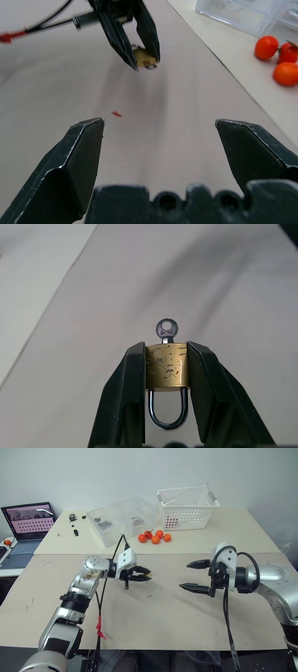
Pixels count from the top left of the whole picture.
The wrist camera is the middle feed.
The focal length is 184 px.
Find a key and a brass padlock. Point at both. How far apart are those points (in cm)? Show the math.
Key: at (167, 330), depth ≈ 10.2 cm
Brass padlock: at (167, 366), depth ≈ 8.9 cm
Difference across the image ≈ 1.8 cm
Depth difference = 10.2 − 8.9 = 1.3 cm
Straight-line distance = √(difference across the image² + depth difference²) = √(1.8² + 1.3²) = 2.2 cm
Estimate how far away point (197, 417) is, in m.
0.076
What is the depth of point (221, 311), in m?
0.206
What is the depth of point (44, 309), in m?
0.233
